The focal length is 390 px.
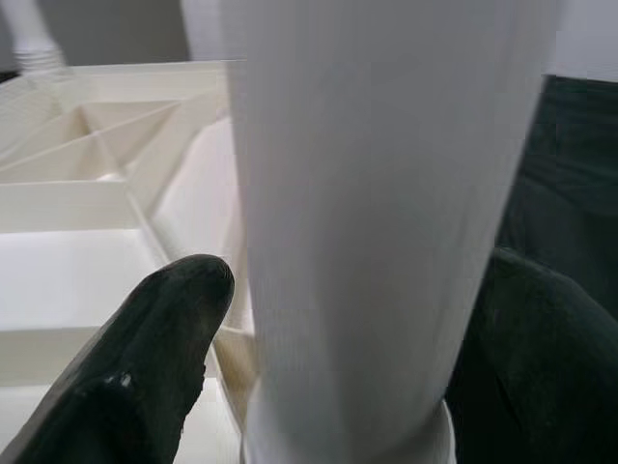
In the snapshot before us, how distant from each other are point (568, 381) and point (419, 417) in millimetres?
25

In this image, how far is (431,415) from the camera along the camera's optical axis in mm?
73

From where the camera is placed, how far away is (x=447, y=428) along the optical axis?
0.258 ft

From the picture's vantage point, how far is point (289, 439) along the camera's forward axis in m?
0.07

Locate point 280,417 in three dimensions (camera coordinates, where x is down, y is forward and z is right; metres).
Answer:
(0.036, 0.075, -0.006)

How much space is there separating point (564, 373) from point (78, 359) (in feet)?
0.25

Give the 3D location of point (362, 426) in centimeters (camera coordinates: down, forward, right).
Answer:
(3.3, 6.5, 0.9)

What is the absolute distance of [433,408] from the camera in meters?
0.07

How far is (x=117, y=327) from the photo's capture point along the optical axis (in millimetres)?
63

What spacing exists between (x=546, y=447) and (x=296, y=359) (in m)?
0.04

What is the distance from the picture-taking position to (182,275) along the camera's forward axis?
79 millimetres

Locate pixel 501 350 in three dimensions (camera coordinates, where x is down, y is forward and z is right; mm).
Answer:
(22, 71, 35)

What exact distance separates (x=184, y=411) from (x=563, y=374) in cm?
6.7

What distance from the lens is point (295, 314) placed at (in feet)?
0.21

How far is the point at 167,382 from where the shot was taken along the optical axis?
0.214 ft

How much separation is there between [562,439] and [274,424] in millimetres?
50

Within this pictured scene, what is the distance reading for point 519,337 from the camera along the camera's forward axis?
6.9 centimetres
